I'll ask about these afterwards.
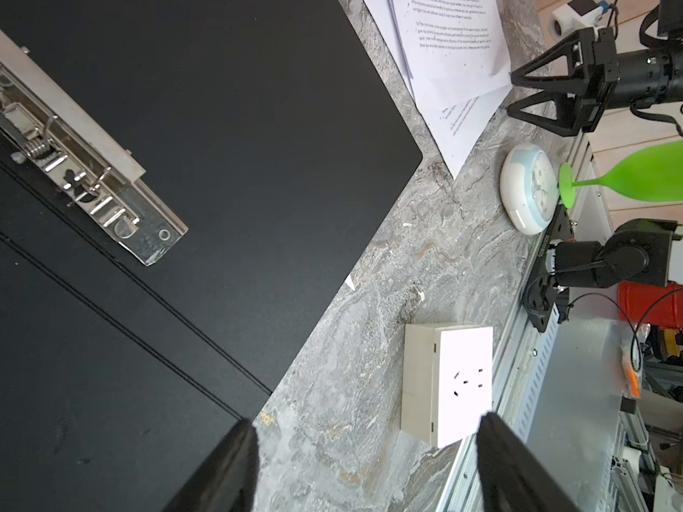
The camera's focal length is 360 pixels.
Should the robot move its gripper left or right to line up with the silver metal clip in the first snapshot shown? left
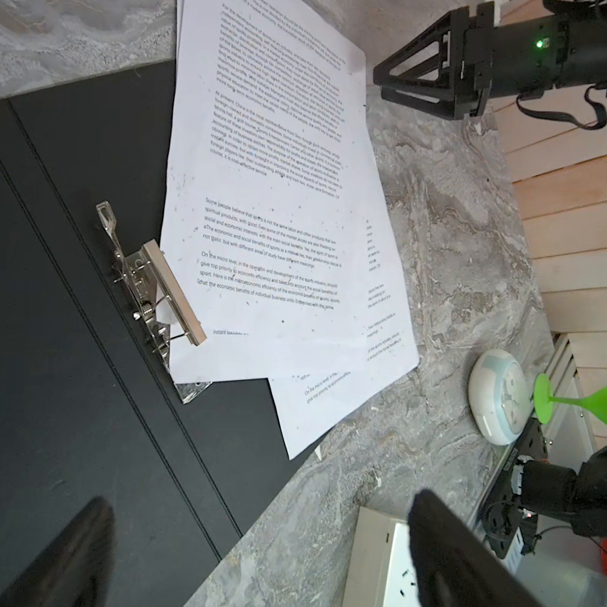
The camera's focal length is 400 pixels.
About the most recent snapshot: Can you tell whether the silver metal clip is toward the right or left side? left
